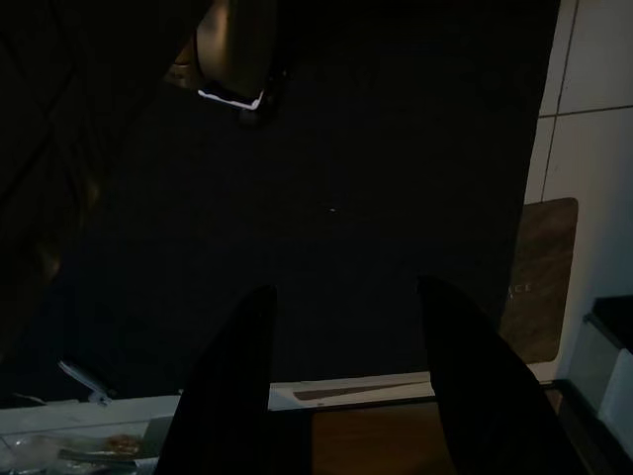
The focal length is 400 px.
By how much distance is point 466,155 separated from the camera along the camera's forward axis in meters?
0.56

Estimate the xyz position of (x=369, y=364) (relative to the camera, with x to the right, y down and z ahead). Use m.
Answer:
(0.099, 0.257, 0.770)

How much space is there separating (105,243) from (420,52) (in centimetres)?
52.6

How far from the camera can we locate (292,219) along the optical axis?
59.8 cm

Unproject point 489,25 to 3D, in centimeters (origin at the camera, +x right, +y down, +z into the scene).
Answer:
(21.0, -25.4, 48.9)

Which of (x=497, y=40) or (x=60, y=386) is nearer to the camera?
(x=497, y=40)

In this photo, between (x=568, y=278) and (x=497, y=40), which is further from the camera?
(x=568, y=278)

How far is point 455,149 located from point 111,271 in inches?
21.88

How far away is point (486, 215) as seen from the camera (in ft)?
2.01

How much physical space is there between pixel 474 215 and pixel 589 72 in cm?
23.8

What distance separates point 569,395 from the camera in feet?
2.73

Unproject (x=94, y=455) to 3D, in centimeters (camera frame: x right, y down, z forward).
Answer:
(-50.6, 50.7, 89.5)

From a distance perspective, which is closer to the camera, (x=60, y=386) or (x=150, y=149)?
(x=150, y=149)

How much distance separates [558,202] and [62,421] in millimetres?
1048

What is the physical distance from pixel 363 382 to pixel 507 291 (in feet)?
1.09

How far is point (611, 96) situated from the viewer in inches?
21.73

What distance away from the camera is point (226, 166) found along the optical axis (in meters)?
0.56

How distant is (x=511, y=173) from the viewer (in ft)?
1.92

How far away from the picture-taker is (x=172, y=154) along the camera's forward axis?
21.53 inches

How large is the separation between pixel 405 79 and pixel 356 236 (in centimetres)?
23.3

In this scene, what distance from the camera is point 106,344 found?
0.71 meters
